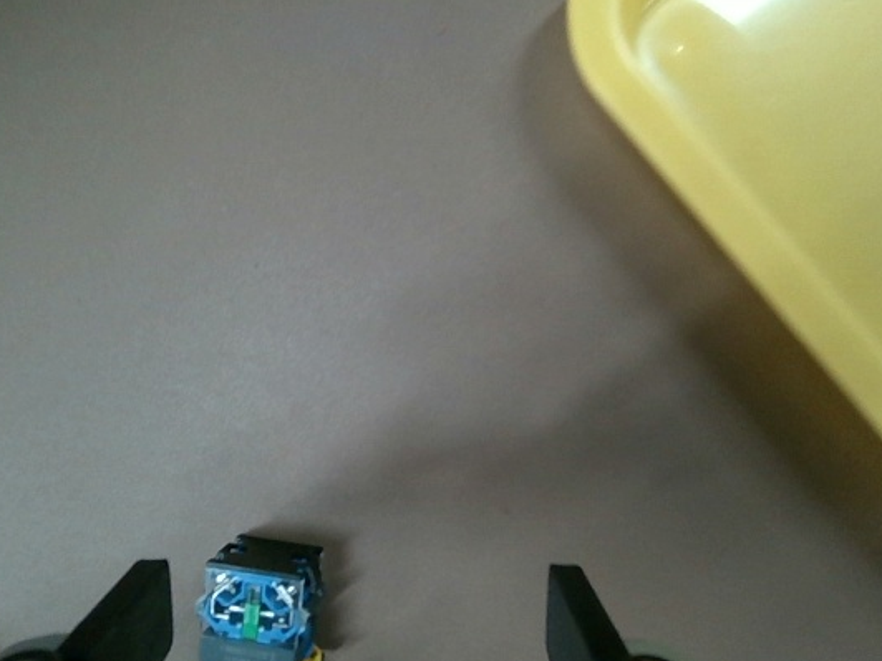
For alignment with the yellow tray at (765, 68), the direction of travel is right.
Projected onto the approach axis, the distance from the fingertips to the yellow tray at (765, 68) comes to 5.2 cm.
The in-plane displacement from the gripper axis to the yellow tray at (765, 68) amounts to 12.4 cm right and 14.1 cm up.
